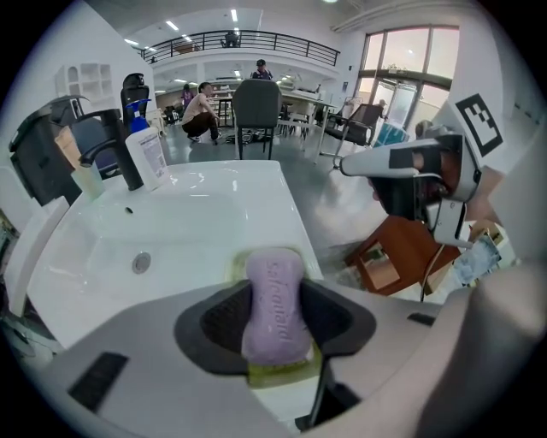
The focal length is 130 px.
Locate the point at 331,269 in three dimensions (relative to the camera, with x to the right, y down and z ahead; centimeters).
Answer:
(44.0, 38.8, 89.5)

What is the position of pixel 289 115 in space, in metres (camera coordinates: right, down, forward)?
(0.278, -1.773, 1.869)

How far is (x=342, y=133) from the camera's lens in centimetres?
126.5

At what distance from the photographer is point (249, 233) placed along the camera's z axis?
0.167 m

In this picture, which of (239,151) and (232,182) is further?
(239,151)

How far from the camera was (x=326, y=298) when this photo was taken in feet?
0.219

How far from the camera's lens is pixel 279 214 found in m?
0.194

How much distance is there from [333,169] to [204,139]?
6.862 feet

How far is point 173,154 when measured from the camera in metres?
1.474

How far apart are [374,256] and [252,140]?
2.128 m

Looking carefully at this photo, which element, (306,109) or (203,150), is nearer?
(203,150)

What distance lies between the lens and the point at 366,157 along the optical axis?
10.7cm

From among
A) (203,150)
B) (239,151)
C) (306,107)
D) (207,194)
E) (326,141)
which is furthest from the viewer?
(326,141)

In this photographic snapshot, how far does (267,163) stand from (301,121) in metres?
2.466

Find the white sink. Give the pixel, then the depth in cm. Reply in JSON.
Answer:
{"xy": [171, 231], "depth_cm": 15.9}

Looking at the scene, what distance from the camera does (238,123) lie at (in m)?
0.953

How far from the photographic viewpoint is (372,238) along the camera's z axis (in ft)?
2.320

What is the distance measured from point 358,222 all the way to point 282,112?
2180 millimetres

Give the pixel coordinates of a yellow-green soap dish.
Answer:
(282, 375)
